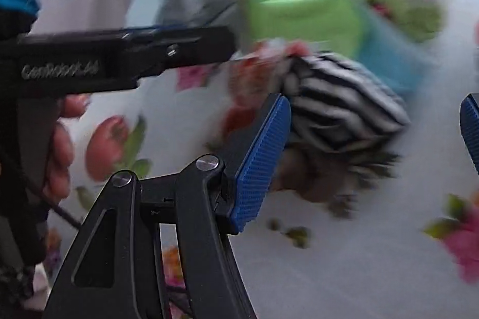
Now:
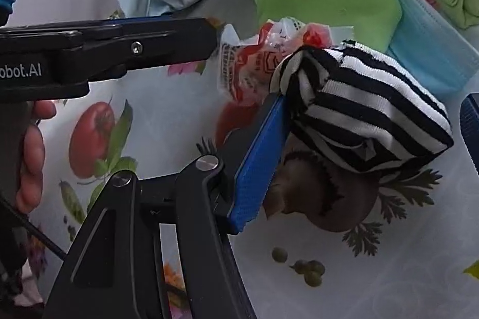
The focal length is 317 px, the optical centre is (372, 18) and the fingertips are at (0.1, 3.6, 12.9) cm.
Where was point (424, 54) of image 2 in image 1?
[387, 61]
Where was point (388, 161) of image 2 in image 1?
[356, 141]
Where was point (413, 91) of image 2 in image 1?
[375, 86]
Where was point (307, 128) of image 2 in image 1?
[292, 116]
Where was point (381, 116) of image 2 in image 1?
[349, 104]
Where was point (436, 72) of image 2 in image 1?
[396, 75]
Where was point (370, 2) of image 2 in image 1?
[342, 23]
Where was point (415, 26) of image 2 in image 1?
[378, 40]
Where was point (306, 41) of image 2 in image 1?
[293, 52]
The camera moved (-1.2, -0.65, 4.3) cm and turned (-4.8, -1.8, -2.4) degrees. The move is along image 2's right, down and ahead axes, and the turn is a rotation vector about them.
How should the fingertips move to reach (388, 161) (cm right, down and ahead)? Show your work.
Same point in image 1: (356, 141)
Lens distortion: significant, but it mostly cancels in the depth
With the camera's turn undone = (356, 141) rotated by (4.8, 1.8, 2.4) degrees = (362, 111)
Disparity in y = 111 - 161 = -50 px
Pixels from centre = 111 - 18 = 93 px
Depth = (focal length * move down - pixels from centre * move ahead) / disparity = (317 * (-0.65) - 93 * 4.3) / (-50) = (-206.05 - 399.9) / (-50) = -605.95 / (-50) = 12.1 cm
Right of the camera ~ 0.7 cm
Down from the camera ~ 5.9 cm
Offset = (right, down, depth) - fingertips = (0.7, 5.9, 12.1) - (0.1, 3.6, 12.9) = (0.6, 2.3, -0.8) cm
Between the fingers? no
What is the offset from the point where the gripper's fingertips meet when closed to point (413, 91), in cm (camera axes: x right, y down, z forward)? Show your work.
Same point in image 1: (375, 86)
Lens distortion: small
With the camera's turn undone = (375, 86) rotated by (4.8, 1.8, 2.4) degrees = (383, 59)
Disparity in y = 59 - 91 = -32 px
Pixels from centre = 59 - 18 = 41 px
Depth = (focal length * move down - pixels from centre * move ahead) / disparity = (317 * (-0.65) - 41 * 4.3) / (-32) = (-206.05 - 176.3) / (-32) = -382.35 / (-32) = 11.9 cm
Right of the camera = (x - centre x) * depth / focal length = (413 - 372) * 11.9 / 317 = 1.5 cm
Down from the camera = (y - centre y) * depth / focal length = (91 - 18) * 11.9 / 317 = 2.7 cm
Offset = (right, down, depth) - fingertips = (1.5, 2.7, 11.9) - (0.1, 3.6, 12.9) = (1.4, -0.9, -1.0) cm
Between the fingers? maybe
